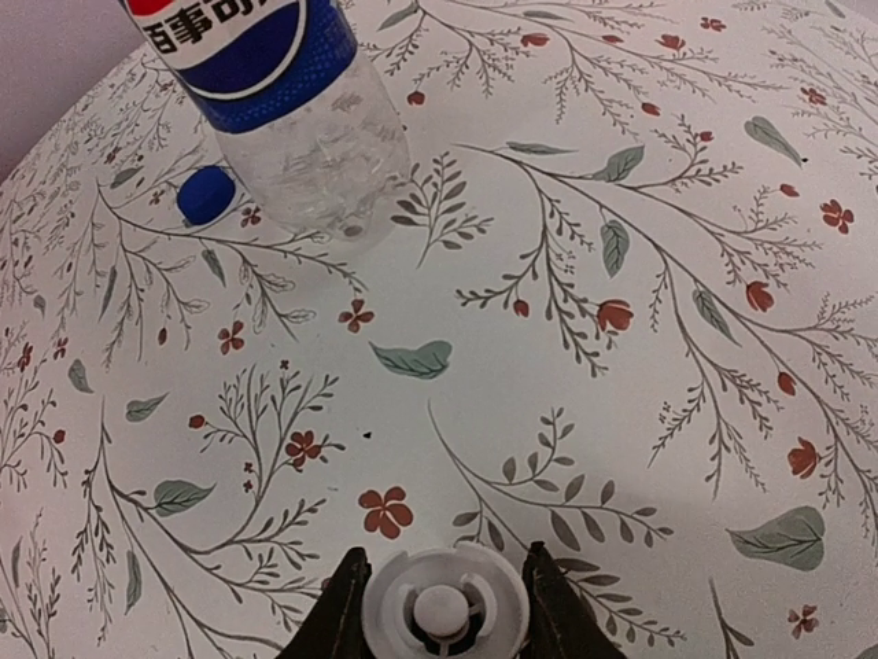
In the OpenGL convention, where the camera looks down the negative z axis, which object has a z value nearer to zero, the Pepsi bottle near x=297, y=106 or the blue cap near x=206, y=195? the Pepsi bottle
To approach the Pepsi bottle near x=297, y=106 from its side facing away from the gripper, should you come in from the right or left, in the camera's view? left
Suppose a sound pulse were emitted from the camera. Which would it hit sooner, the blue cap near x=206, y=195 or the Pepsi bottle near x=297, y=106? the Pepsi bottle
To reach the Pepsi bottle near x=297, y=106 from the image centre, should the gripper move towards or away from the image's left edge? towards
